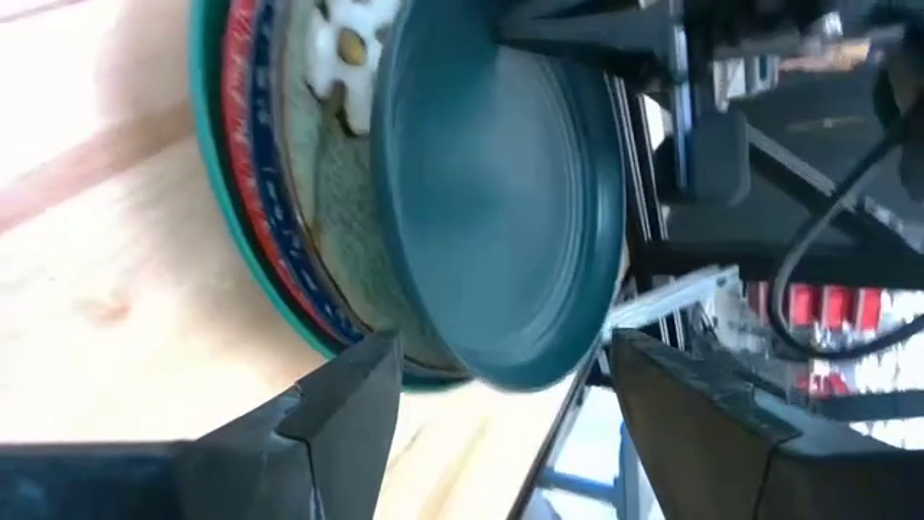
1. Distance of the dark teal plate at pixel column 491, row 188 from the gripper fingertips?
12.7 cm
